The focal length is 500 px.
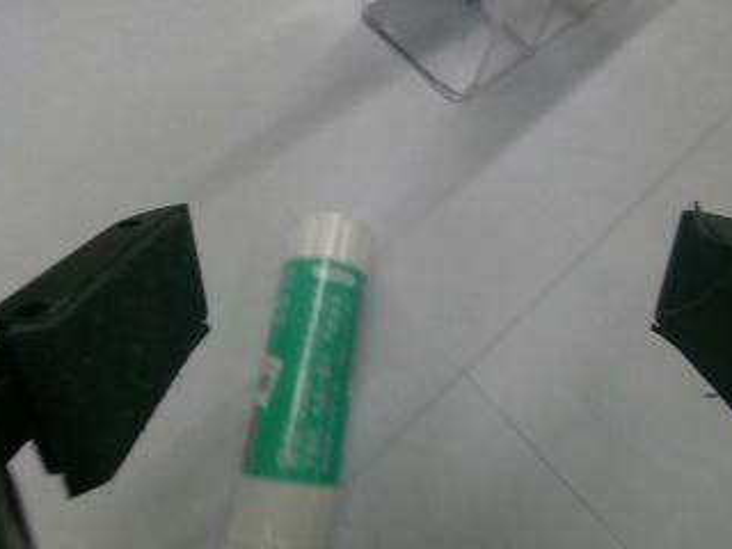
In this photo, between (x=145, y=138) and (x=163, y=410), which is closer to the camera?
(x=163, y=410)

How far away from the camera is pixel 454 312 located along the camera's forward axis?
15.8 centimetres

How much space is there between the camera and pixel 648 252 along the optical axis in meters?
0.17

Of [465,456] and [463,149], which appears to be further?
[463,149]

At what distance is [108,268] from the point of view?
6.9 centimetres

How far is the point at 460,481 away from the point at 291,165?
0.12 metres

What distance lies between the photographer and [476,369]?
0.15m

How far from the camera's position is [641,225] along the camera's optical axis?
0.17 m

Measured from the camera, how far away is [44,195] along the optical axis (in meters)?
0.16

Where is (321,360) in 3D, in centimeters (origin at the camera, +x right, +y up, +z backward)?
(-1.1, -2.2, -12.7)

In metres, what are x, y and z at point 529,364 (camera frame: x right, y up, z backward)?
(0.052, -0.028, -0.153)

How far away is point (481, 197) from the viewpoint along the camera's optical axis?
0.17 meters

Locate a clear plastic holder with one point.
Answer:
[474, 46]

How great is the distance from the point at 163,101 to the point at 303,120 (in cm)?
4.9

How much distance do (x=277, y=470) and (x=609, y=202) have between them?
0.469ft

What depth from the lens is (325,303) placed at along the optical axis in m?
0.13

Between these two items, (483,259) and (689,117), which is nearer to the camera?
(483,259)

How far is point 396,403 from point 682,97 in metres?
0.17
